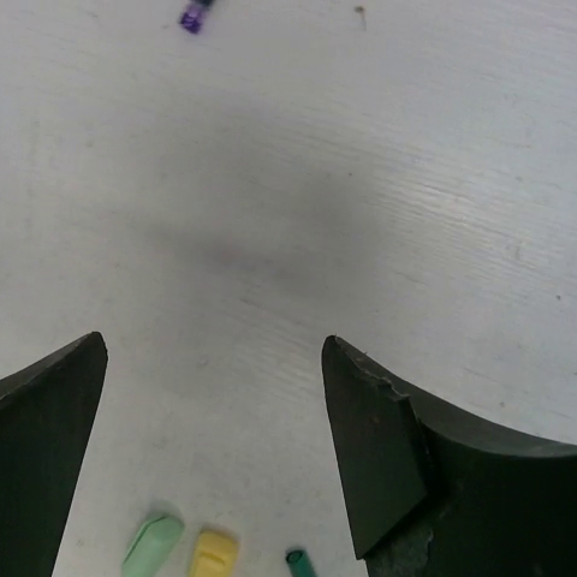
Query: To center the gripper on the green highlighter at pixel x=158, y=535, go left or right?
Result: Left
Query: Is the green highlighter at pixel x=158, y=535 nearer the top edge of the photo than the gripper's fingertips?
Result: Nope
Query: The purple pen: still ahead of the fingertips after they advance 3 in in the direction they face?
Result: Yep
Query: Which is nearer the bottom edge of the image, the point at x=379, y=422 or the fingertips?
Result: The point at x=379, y=422
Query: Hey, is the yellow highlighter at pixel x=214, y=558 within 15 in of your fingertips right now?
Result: Yep
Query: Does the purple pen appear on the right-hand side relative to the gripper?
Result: Nope
